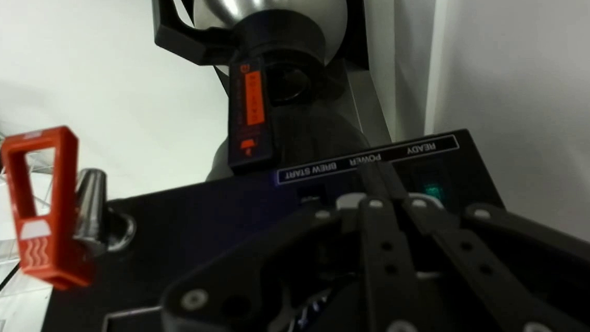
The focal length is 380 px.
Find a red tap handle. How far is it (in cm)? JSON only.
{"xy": [55, 257], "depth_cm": 14.4}
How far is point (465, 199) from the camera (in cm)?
17.0
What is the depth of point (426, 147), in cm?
18.8
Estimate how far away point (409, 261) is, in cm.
9.2
